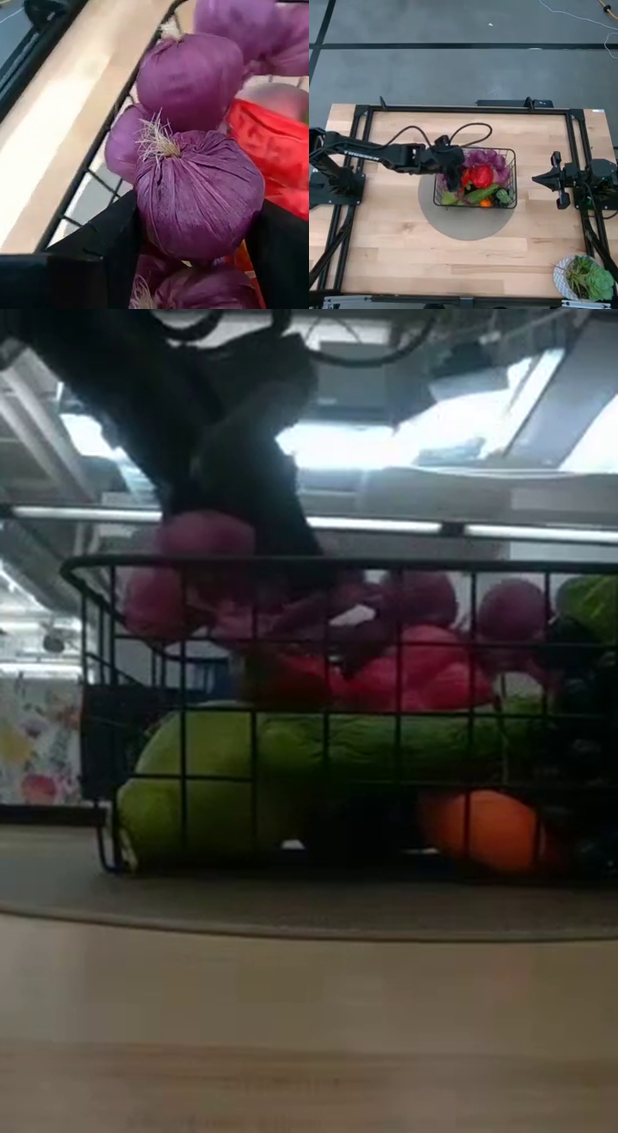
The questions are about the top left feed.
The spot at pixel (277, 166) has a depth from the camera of 14.7 cm.
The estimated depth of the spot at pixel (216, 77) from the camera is 12.4 cm.
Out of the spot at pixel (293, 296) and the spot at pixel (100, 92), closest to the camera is the spot at pixel (293, 296).
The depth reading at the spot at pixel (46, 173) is 32.6 cm.
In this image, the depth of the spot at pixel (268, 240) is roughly 7.8 cm.
